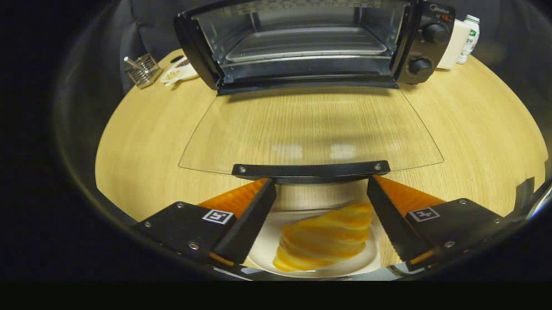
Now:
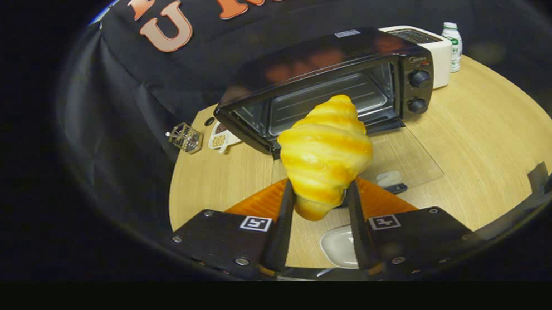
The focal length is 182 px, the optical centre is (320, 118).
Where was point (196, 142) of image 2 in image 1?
[152, 77]
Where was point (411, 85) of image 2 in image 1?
[423, 36]
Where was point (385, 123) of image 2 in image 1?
[374, 79]
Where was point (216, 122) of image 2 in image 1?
[181, 58]
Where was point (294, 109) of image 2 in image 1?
[268, 43]
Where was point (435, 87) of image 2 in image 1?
[439, 67]
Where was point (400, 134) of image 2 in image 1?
[388, 100]
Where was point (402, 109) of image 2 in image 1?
[401, 67]
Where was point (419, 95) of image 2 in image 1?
[426, 54]
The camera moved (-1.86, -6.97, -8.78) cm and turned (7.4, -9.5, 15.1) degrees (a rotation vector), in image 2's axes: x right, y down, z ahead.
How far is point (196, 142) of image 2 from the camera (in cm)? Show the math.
In image 1: (152, 77)
Lens distortion: too large to triangulate
Estimated depth ≈ 53.6 cm
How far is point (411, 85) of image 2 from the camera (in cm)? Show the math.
In image 1: (423, 36)
Lens distortion: too large to triangulate
Estimated depth ≈ 27.0 cm
